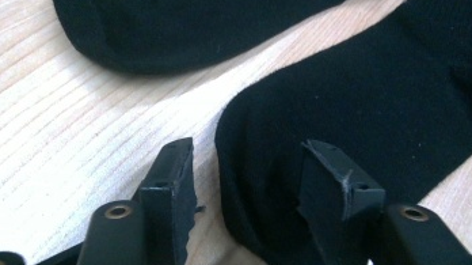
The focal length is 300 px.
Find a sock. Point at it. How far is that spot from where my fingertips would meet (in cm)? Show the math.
Where the fingertips would meet: at (246, 173), depth ≈ 11.4 cm
Sock: at (398, 95), depth ≈ 14.1 cm
Forward = object depth − fingertip depth = 14.1 − 11.4 = 2.7 cm
Right of the fingertips ≈ 7.6 cm
Down from the fingertips ≈ -3.5 cm
Straight-line distance = √(forward² + right² + down²) = √(2.7² + 7.6² + (-3.5)²) = 8.8 cm
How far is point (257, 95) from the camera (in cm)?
12.9
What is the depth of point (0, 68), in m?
0.120
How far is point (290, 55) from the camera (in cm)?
14.5
